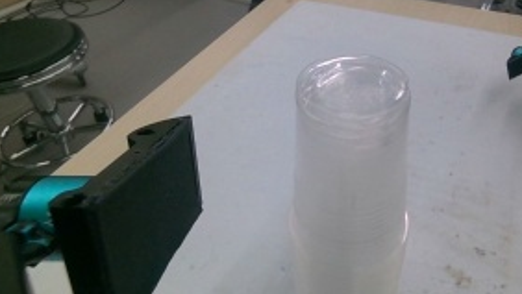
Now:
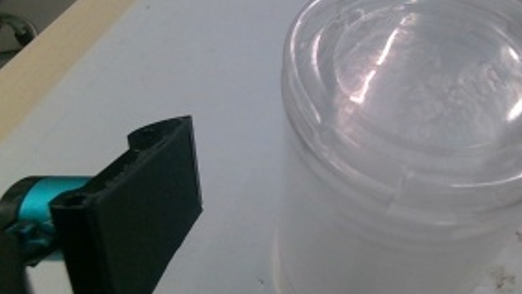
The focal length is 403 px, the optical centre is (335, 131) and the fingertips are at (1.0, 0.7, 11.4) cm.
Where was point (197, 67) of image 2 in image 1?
[247, 128]
